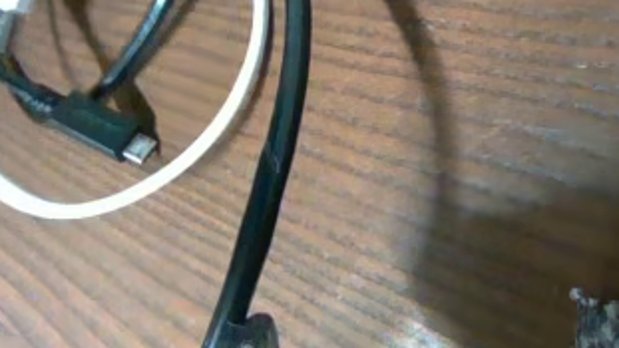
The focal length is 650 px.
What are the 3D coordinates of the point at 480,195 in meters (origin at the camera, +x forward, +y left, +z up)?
(0.107, -0.029, -0.004)

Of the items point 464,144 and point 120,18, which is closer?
point 464,144

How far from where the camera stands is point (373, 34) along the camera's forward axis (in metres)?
0.123

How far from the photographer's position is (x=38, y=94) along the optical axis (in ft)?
0.633

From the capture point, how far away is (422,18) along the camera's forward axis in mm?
116

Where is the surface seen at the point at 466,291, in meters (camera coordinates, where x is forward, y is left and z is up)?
(0.109, -0.027, -0.020)

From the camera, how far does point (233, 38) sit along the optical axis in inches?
5.98

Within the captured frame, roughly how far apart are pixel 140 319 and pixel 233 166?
5.2 centimetres

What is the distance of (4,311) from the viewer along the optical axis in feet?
0.740

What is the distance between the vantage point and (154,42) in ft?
0.567

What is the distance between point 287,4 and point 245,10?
29mm

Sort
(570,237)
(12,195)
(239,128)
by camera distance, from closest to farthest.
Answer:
(570,237), (239,128), (12,195)

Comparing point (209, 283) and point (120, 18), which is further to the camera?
point (120, 18)

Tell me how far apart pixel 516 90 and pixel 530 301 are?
34mm

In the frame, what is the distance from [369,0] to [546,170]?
49mm

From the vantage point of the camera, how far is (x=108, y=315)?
0.184 metres

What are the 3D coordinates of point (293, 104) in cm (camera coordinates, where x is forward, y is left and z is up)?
(11.0, 0.2, 1.2)

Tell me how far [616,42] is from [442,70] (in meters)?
0.031

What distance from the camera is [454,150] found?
0.363 feet

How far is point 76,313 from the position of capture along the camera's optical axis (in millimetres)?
195

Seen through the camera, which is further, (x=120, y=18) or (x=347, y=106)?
(x=120, y=18)

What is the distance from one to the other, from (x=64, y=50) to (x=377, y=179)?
124mm

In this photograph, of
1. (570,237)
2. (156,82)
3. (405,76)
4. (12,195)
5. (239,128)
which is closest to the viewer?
(570,237)
